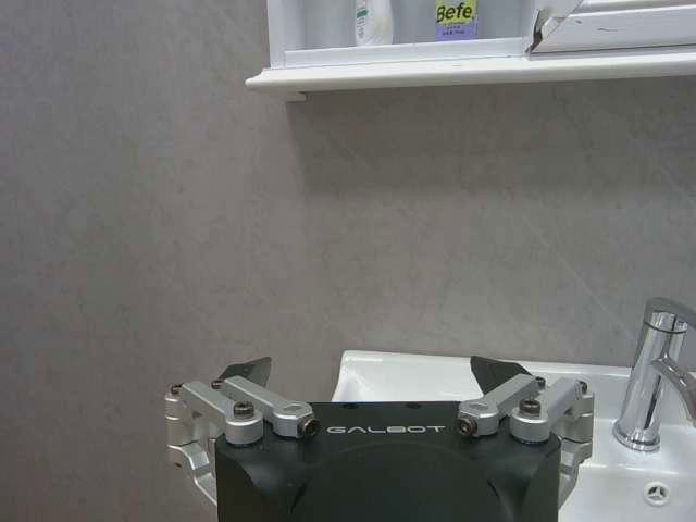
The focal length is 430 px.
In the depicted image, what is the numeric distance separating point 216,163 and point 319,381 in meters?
0.369

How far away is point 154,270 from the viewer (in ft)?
2.241

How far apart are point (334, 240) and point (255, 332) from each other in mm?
203

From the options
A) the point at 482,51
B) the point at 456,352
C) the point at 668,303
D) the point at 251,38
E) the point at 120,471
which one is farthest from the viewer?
the point at 120,471

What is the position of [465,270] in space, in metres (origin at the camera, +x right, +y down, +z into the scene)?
(0.160, 0.005, 0.591)

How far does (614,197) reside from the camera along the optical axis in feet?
1.743

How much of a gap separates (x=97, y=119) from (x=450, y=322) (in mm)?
606

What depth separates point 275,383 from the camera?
0.706 m

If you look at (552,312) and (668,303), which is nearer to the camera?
(668,303)

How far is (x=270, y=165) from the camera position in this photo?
23.73 inches

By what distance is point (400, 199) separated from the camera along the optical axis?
58.2 centimetres

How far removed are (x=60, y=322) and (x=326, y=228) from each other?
0.520m

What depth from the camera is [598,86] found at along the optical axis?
0.506m

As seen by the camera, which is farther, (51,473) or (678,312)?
(51,473)

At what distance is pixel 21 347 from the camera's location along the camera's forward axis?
0.771 meters

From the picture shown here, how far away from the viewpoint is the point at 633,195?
1.727 ft

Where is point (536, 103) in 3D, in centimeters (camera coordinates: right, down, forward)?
(22.8, -20.0, 51.9)

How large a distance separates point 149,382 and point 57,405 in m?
0.215

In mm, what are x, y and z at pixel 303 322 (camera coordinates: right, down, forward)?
(-73, 87, 659)

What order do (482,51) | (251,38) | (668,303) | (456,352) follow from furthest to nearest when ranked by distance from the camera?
(456,352) → (251,38) → (668,303) → (482,51)

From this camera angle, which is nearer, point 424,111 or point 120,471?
point 424,111

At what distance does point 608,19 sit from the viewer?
388 millimetres

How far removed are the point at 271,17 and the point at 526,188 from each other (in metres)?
0.368
